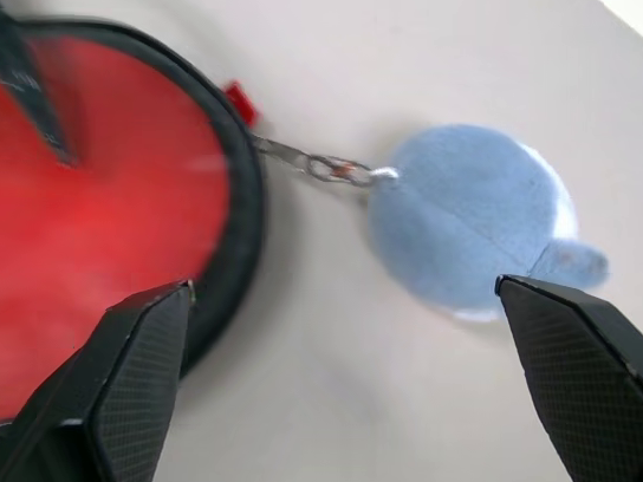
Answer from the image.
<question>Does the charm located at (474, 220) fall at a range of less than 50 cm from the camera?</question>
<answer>Yes</answer>
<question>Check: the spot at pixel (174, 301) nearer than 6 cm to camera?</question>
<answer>No</answer>
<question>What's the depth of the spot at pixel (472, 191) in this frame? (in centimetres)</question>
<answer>22.2 cm</answer>
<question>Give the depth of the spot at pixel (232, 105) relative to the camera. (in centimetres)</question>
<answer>21.9 cm</answer>
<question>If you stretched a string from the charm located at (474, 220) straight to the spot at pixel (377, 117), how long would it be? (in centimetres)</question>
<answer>8.4 cm</answer>
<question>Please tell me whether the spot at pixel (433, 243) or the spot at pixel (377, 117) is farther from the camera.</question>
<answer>The spot at pixel (377, 117)</answer>
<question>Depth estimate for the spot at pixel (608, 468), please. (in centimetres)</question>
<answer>7.0 cm</answer>
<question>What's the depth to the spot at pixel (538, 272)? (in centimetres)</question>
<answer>21.7 cm</answer>
